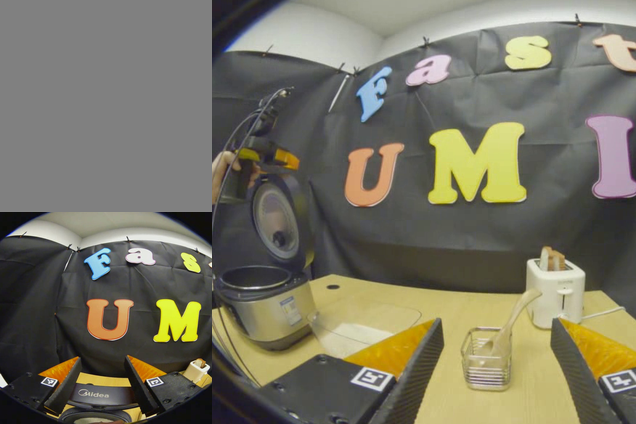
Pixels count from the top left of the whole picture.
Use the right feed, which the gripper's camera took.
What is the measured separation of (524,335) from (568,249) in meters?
0.35

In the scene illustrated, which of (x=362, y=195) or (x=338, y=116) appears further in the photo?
(x=338, y=116)

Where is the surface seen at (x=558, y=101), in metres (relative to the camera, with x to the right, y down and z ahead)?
(0.413, -0.445, 0.638)

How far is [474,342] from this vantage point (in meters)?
0.33

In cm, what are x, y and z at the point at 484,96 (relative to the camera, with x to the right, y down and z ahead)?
(19.3, -51.2, 80.7)

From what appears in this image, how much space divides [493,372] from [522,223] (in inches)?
20.84

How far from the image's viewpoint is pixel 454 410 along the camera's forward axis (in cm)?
21.9

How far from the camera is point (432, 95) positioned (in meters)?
0.94

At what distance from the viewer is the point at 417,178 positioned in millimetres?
920

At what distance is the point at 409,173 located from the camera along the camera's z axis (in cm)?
94.0

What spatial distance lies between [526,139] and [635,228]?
473mm

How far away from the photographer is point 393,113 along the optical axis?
105.0 cm

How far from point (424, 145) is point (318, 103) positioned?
0.90 meters

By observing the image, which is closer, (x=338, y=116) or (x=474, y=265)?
(x=474, y=265)

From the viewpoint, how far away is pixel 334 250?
1.16 m

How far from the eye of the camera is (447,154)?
85.3 cm

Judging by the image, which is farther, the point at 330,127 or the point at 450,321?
the point at 330,127
